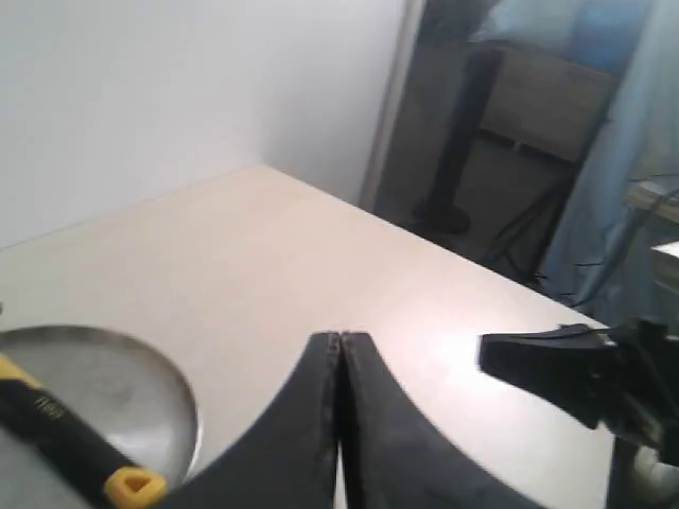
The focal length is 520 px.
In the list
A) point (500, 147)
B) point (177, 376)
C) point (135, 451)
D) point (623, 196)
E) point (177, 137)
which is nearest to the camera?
point (135, 451)

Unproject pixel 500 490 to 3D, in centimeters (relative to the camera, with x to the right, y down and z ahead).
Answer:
(1.9, 3.1, 6.2)

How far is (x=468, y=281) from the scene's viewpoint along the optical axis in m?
0.797

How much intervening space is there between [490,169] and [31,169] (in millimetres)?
2022

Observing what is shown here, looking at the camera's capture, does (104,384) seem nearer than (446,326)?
Yes

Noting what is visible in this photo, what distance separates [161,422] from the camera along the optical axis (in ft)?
1.539

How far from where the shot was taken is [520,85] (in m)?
2.110

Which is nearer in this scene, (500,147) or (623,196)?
(623,196)

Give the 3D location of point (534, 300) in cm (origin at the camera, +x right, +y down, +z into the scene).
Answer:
(29.6, 10.5, 79.0)

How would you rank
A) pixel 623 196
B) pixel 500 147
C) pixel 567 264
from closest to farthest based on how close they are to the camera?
pixel 623 196 < pixel 567 264 < pixel 500 147

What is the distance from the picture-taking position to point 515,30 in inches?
78.24

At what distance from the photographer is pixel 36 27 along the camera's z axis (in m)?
0.560

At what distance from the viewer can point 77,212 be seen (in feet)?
2.336

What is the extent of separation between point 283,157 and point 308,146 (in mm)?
77

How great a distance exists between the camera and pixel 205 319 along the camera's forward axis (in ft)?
1.969

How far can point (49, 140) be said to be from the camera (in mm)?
632

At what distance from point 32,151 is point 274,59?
418 millimetres

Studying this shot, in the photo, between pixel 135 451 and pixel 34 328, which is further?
pixel 34 328

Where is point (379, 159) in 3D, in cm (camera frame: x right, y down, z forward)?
(10.8, -18.5, 135.0)

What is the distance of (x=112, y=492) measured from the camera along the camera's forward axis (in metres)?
0.305

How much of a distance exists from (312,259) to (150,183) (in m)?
0.275

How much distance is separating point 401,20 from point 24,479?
3.556 feet

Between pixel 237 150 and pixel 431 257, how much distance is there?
1.259 ft
